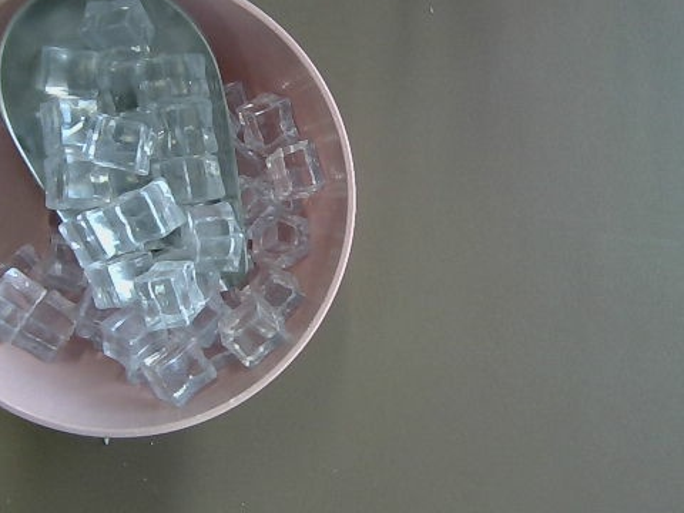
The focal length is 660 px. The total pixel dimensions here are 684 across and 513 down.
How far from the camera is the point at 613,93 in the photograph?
381 millimetres

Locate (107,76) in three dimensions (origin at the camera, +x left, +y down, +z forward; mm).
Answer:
(103, -79, 281)

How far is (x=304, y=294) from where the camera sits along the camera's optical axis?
309 mm

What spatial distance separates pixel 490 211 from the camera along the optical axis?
0.378m

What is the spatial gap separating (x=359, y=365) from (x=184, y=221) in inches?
5.71

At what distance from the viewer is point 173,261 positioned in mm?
283

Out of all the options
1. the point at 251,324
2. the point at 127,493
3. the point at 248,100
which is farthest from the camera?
the point at 127,493

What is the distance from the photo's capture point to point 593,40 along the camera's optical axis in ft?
1.245

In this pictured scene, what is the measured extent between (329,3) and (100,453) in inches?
11.25

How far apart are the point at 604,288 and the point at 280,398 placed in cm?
19.4

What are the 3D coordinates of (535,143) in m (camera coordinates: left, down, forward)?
(-0.110, -0.065, 0.379)

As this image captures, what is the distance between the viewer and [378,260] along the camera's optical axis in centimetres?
37.5

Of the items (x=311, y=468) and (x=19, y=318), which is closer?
(x=19, y=318)

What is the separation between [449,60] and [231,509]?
11.10 inches

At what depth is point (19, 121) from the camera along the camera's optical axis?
0.903ft

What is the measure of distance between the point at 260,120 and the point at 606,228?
206mm

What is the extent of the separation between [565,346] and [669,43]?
18.4 cm

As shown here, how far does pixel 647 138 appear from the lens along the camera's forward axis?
382 millimetres

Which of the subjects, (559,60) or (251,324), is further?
(559,60)

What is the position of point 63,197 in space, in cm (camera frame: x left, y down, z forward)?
(12.0, -2.6, 27.9)

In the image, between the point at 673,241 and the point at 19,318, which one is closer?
the point at 19,318

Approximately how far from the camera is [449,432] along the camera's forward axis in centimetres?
38.0

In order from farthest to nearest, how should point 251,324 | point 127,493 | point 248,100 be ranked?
1. point 127,493
2. point 248,100
3. point 251,324
